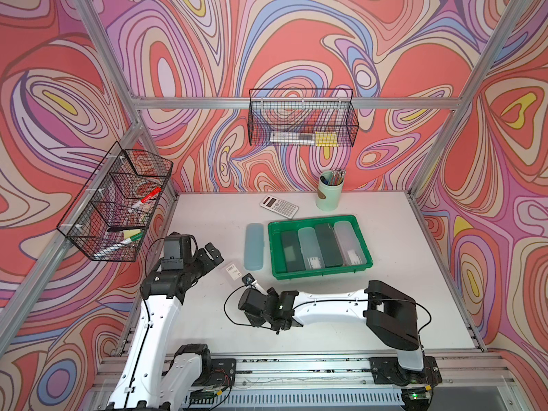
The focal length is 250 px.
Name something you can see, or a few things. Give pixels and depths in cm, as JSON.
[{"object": "white calculator", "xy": [286, 209], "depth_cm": 115.0}, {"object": "clear box in basket", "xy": [302, 137], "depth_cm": 83.7}, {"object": "aluminium base rail", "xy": [318, 384], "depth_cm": 73.7}, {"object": "pale green pen cup", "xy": [328, 197], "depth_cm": 109.9}, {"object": "pens in cup", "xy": [337, 175], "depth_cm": 106.2}]
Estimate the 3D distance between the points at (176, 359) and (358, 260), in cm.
66.5
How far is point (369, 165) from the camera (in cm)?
116.4
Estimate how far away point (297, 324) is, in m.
0.59
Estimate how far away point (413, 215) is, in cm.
115.0
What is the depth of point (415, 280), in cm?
94.4
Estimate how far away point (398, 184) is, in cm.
125.4
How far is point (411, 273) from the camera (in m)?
0.96
